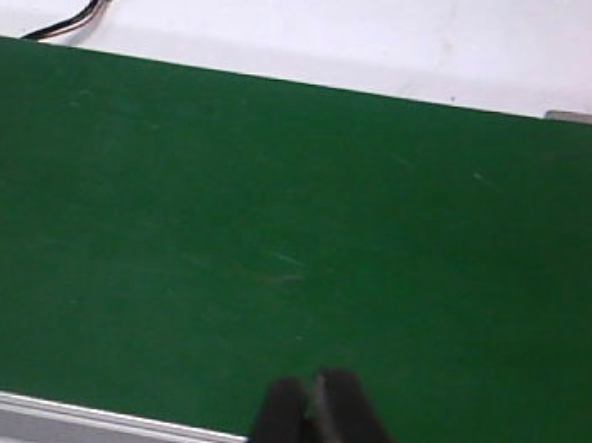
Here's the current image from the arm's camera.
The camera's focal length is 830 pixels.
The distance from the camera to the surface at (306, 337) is 29.2 cm.
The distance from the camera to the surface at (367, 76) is 43.3 cm.
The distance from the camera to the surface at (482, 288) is 30.0 cm.
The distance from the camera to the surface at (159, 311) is 29.7 cm.
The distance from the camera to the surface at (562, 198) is 31.7 cm.
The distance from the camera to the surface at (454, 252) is 30.7 cm.
